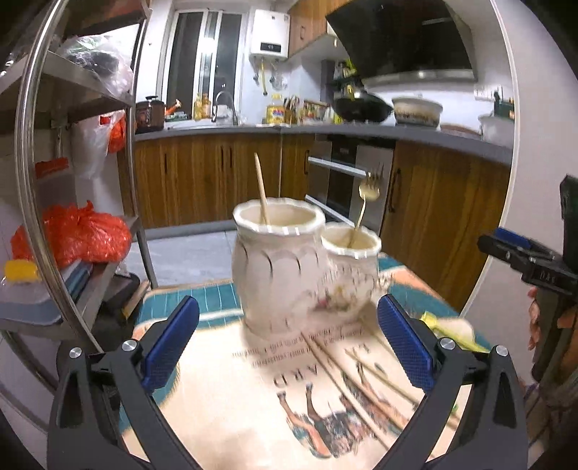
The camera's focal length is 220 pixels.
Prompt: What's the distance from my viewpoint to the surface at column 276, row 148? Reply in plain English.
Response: The depth is 155.2cm.

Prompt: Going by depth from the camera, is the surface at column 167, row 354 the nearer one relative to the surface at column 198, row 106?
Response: Yes.

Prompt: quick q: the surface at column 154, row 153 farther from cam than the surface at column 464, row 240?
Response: Yes.

